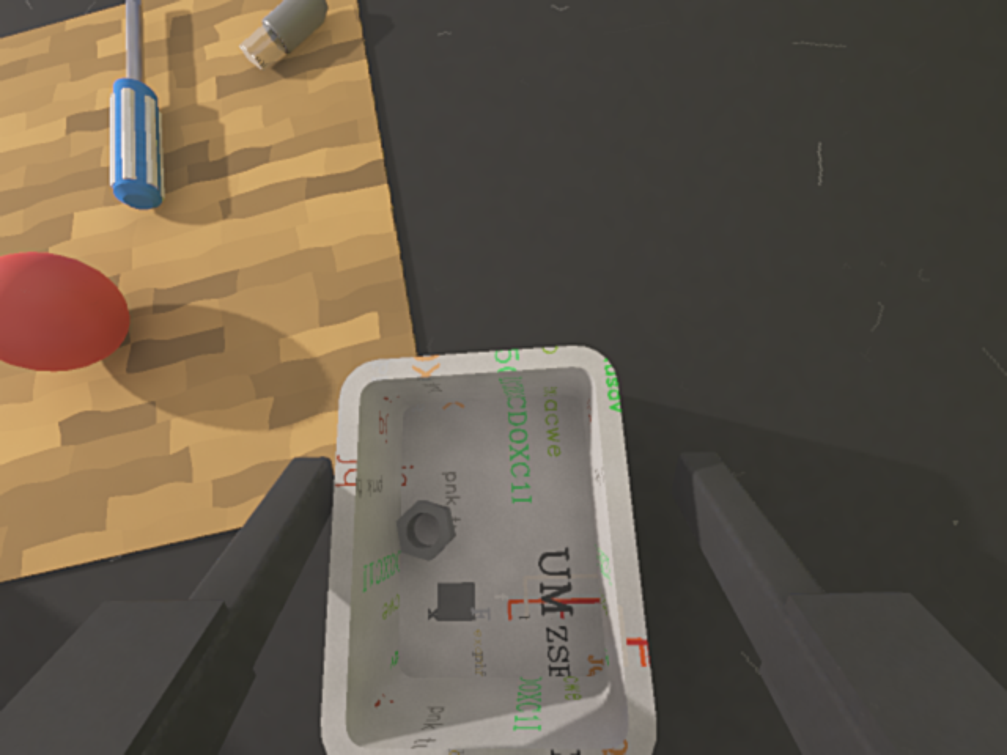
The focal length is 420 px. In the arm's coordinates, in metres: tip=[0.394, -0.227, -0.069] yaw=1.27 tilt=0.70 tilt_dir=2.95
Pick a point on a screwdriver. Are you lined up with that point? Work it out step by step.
Screwdriver: at (136, 125)
Where the gripper would land if lowered vertically: (511, 477)
Offset right in the picture ~ -0.160 m
Offset up in the picture ~ 0.149 m
Picture right, in the arm's axes = (cos(yaw), sin(yaw)) = (cos(1.27), sin(1.27)) = (0.296, 0.955)
Picture up, in the arm's axes = (-sin(yaw), cos(yaw)) = (-0.955, 0.296)
Move = offset right * picture right + offset up * picture up = -0.160 * (0.296, 0.955) + 0.149 * (-0.955, 0.296) = (-0.190, -0.109) m
New position = tip + move = (0.394, -0.227) + (-0.190, -0.109) = (0.204, -0.336) m
Length of the move = sqrt((-0.190)**2 + (-0.109)**2) = 0.219 m
Lined up (within 0.02 m)? 0.219 >= 0.02, so no
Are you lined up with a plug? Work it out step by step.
Plug: at (284, 30)
Where the gripper would land if lowered vertically: (511, 477)
Offset right in the picture ~ -0.102 m
Offset up in the picture ~ 0.200 m
Picture right, in the arm's axes = (cos(yaw), sin(yaw)) = (cos(1.27), sin(1.27)) = (0.296, 0.955)
Picture up, in the arm's axes = (-sin(yaw), cos(yaw)) = (-0.955, 0.296)
Move = offset right * picture right + offset up * picture up = -0.102 * (0.296, 0.955) + 0.200 * (-0.955, 0.296) = (-0.221, -0.038) m
New position = tip + move = (0.394, -0.227) + (-0.221, -0.038) = (0.173, -0.265) m
Length of the move = sqrt((-0.221)**2 + (-0.038)**2) = 0.224 m
Lined up (within 0.02 m)? 0.224 >= 0.02, so no
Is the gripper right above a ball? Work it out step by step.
Ball: at (57, 312)
Where the gripper would land if lowered vertically: (511, 477)
Offset right in the picture ~ -0.148 m
Offset up in the picture ~ 0.053 m
Picture right, in the arm's axes = (cos(yaw), sin(yaw)) = (cos(1.27), sin(1.27)) = (0.296, 0.955)
Picture up, in the arm's axes = (-sin(yaw), cos(yaw)) = (-0.955, 0.296)
Move = offset right * picture right + offset up * picture up = -0.148 * (0.296, 0.955) + 0.053 * (-0.955, 0.296) = (-0.094, -0.126) m
New position = tip + move = (0.394, -0.227) + (-0.094, -0.126) = (0.300, -0.353) m
Length of the move = sqrt((-0.094)**2 + (-0.126)**2) = 0.157 m
Lined up (within 0.02 m)? 0.157 >= 0.02, so no
